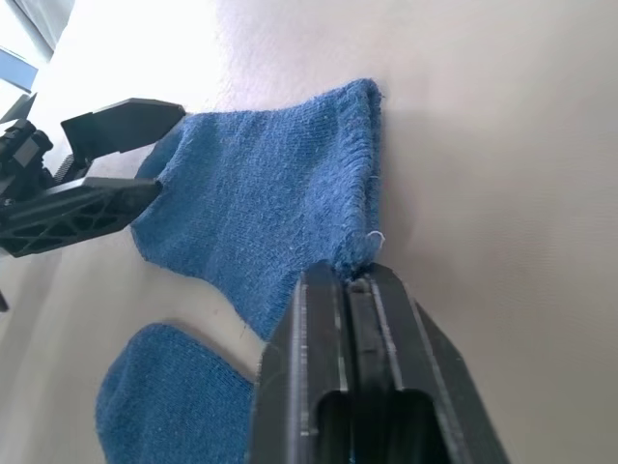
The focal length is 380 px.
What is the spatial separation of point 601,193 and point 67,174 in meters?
0.254

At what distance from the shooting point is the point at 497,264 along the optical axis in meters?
0.104

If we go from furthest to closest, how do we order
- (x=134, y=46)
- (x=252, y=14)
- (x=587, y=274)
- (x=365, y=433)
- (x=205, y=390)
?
(x=134, y=46)
(x=252, y=14)
(x=205, y=390)
(x=587, y=274)
(x=365, y=433)

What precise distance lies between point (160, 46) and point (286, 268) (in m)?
0.268

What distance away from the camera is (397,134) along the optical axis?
13.6cm

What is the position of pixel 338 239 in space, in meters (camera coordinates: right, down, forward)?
(0.009, 0.002, 0.095)

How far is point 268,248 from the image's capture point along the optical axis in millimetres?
134

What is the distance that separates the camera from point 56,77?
516 millimetres

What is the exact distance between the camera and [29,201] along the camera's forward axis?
17.5cm

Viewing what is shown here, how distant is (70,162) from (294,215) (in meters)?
0.177

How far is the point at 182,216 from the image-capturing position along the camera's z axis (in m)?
0.177

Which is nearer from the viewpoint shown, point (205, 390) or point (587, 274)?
point (587, 274)

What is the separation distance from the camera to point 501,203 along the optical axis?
4.25 inches

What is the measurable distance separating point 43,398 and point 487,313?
0.989 feet

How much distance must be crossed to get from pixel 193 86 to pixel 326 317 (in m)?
0.225

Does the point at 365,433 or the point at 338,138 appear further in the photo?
the point at 338,138

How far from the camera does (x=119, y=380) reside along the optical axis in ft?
0.608

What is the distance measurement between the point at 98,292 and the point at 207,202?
13.6cm

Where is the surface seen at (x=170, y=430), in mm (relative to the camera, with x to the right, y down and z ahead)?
(-55, 82, 155)

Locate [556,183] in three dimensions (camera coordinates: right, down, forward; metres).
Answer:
(0.068, -0.013, 0.102)

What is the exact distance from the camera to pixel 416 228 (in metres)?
0.120

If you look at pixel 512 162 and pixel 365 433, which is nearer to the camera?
pixel 365 433

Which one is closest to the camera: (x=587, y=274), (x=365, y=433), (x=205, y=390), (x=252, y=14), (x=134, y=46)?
(x=365, y=433)
